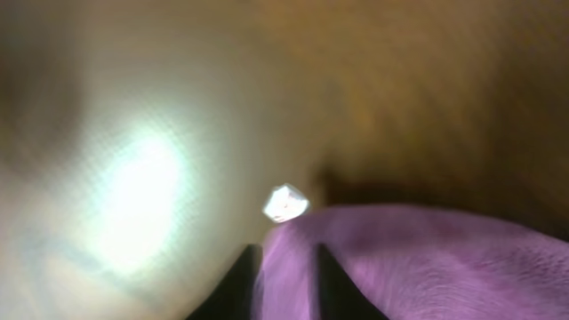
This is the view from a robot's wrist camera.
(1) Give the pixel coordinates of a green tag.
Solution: no green tag visible
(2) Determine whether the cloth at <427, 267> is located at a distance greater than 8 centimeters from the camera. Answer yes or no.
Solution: yes
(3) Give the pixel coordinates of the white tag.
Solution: <285, 203>
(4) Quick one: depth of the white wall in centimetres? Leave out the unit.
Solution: not in the image
